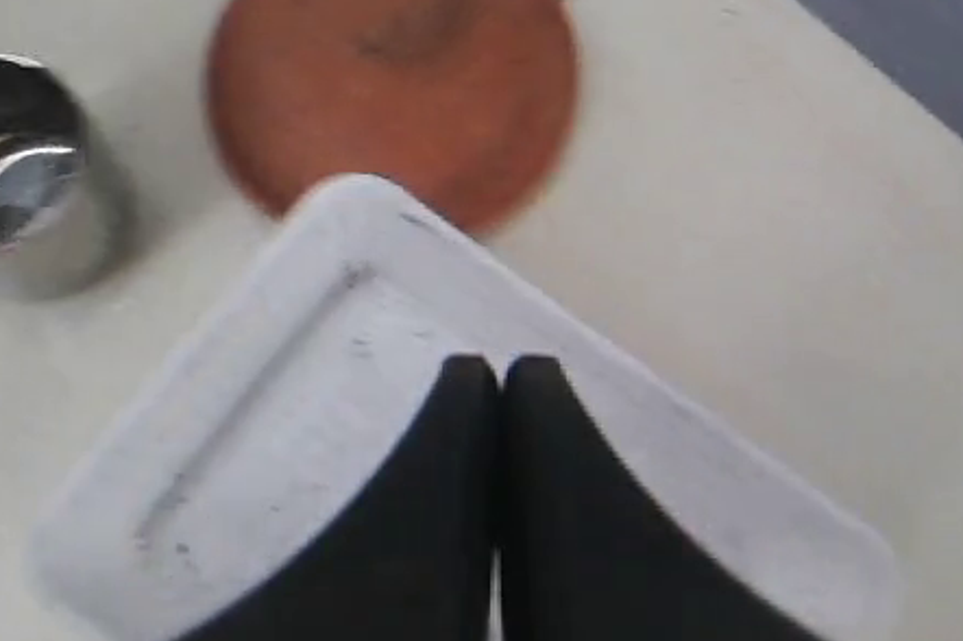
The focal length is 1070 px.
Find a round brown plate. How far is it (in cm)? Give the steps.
Location: (393, 44)
Opposite edges: (212, 49), (577, 81)
Size in the image = √((577 − 212)² + (81 − 49)²) = 366 px
Actual size ≈ 14.5 cm
Depth = focal length × actual size ÷ size in the image = 1070 × 14.5 ÷ 366 = 42.4 cm
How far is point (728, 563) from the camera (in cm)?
39.3
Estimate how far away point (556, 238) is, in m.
0.426
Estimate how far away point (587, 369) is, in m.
0.410
